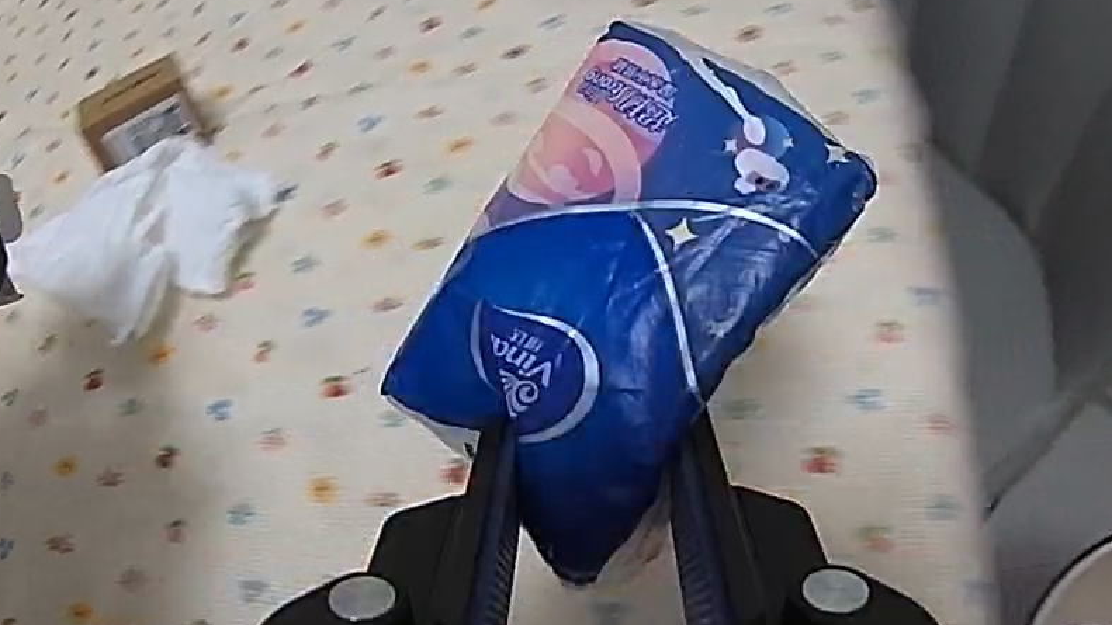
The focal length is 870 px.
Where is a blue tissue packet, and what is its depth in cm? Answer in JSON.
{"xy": [675, 195], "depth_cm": 11.7}
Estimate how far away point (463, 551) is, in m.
0.084
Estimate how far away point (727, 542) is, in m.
0.085
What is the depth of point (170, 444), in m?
0.224
